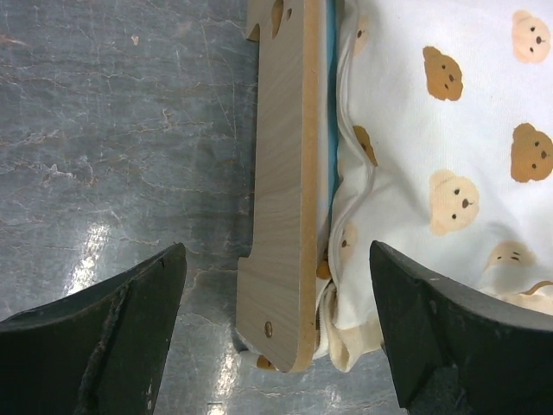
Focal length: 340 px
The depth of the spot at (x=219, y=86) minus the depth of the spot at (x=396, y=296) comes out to 24.7 cm.
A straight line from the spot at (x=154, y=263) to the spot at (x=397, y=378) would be 9.3 cm long.
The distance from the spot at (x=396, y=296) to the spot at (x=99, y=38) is 35.5 cm.
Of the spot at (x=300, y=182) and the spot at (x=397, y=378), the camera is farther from the spot at (x=300, y=182).
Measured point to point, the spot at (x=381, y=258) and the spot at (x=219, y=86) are 29.6 cm apart.
